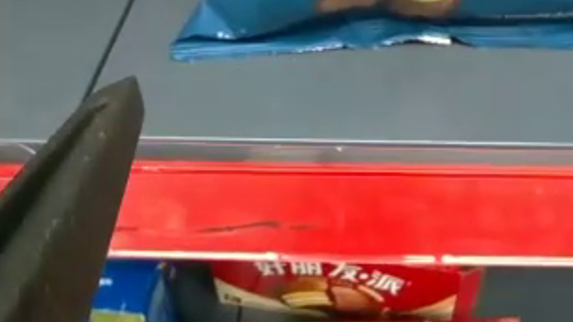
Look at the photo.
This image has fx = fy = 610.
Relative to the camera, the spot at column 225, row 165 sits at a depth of 24.1 cm.
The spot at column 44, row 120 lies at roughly 26.3 cm from the camera.
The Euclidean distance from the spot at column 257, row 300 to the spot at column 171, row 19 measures 36.1 cm.
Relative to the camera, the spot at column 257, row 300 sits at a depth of 60.1 cm.
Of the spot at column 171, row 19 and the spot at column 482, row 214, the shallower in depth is the spot at column 482, row 214.
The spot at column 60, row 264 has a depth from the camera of 9.0 cm.
